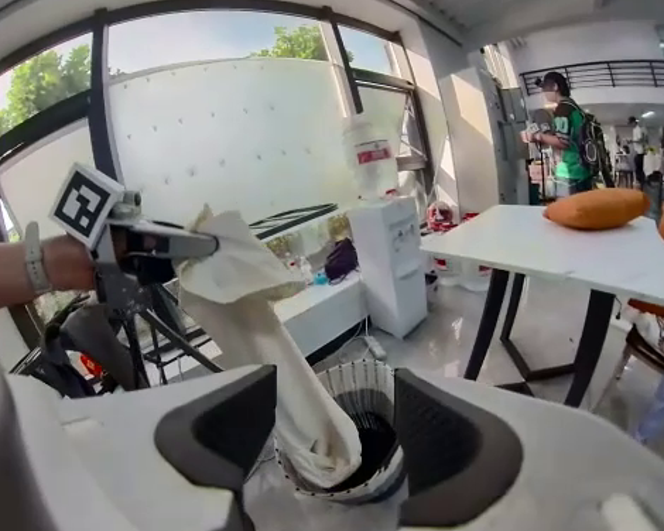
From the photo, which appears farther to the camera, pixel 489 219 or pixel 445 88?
pixel 445 88

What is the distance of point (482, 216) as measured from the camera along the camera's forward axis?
0.775m

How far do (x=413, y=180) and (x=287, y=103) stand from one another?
1.519 meters

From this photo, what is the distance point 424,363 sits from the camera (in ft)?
3.452

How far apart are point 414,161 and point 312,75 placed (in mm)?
1269

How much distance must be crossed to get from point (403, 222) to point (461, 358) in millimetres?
810

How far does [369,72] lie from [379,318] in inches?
79.38

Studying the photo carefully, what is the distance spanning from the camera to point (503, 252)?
17.58 inches

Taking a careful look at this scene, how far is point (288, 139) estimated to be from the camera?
1298 mm

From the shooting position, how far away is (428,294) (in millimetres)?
1420

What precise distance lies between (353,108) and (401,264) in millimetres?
1246

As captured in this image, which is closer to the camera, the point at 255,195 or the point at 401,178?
the point at 255,195

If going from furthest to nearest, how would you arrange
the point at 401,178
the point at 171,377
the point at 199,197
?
the point at 401,178 → the point at 199,197 → the point at 171,377

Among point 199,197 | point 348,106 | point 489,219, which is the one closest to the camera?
point 489,219

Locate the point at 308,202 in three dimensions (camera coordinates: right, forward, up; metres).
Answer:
(-0.164, 1.462, 0.439)

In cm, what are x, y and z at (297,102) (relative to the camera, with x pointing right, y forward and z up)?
(-24.6, 126.9, 112.7)

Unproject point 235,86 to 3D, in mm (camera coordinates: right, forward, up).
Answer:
(-605, 1037, 1100)

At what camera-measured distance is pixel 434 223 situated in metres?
1.910

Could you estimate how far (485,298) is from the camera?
1373mm

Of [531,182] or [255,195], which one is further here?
[531,182]

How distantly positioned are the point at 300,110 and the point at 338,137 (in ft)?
1.142

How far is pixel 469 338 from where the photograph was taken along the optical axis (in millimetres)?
1104

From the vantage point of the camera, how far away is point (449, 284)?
1.668m
